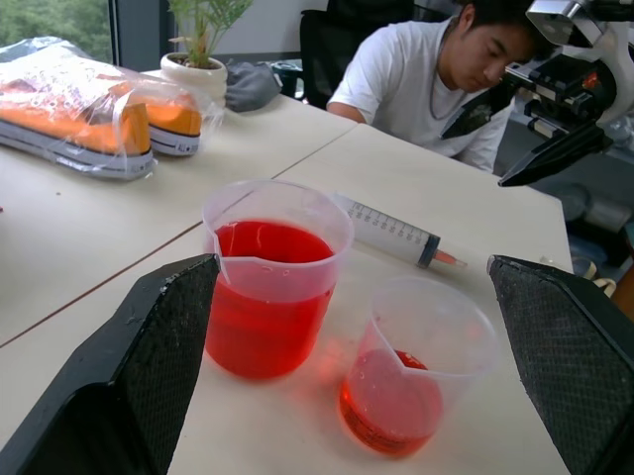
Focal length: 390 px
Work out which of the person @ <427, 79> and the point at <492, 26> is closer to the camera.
The point at <492, 26> is nearer.

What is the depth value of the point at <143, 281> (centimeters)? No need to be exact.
It's 8 centimeters away.

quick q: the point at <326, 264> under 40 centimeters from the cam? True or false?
True

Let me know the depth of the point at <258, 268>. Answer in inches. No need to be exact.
Estimated at 8 inches.

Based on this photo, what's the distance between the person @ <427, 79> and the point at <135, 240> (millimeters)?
Just about 834 millimeters.

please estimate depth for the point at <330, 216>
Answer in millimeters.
265 millimeters or so.

